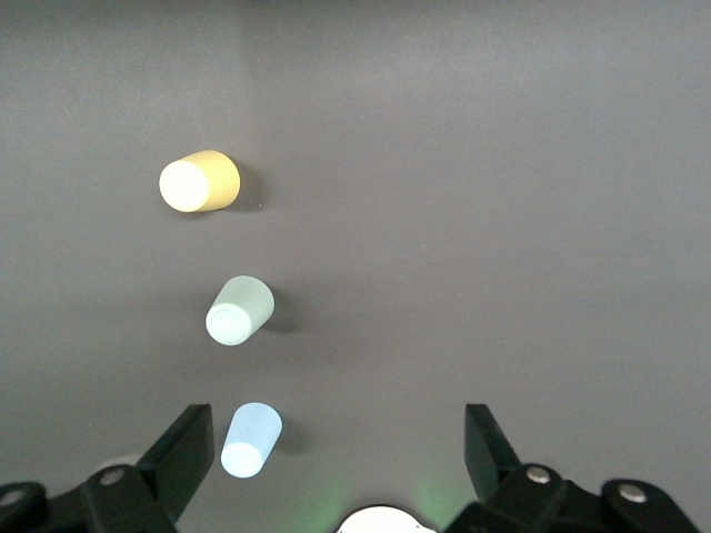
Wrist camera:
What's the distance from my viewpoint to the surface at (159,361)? 62.9 cm from the camera.
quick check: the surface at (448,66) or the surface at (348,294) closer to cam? The surface at (448,66) is closer to the camera.
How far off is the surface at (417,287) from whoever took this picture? It's 58.8 cm away.
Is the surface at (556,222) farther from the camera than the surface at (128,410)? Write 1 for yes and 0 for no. 0
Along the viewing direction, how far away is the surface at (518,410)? Around 63.8 cm.
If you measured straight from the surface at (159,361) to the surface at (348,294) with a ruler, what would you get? The distance is about 29.8 cm.
